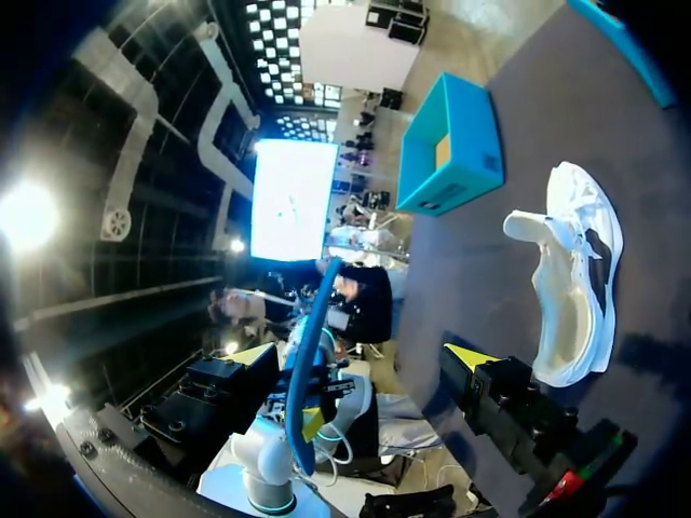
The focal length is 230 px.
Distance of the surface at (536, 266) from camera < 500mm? Yes
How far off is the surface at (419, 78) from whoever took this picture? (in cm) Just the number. 350.5
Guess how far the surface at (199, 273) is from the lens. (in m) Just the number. 4.354
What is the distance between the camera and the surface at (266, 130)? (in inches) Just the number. 216.9
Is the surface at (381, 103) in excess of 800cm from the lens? No
